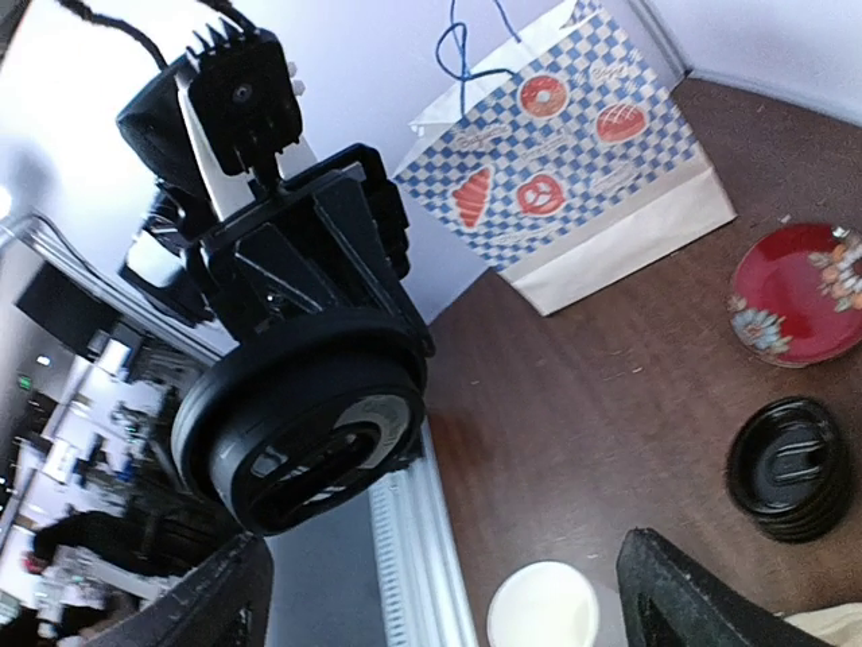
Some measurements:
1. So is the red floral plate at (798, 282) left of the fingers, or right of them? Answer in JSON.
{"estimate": "right"}
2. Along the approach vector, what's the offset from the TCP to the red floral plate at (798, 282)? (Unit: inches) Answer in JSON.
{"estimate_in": 10.4}
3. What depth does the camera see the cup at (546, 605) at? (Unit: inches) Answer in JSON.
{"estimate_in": 10.6}
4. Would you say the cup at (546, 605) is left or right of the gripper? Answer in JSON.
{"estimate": "right"}
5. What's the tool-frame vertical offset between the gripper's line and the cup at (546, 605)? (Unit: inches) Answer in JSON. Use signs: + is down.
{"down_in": 7.9}
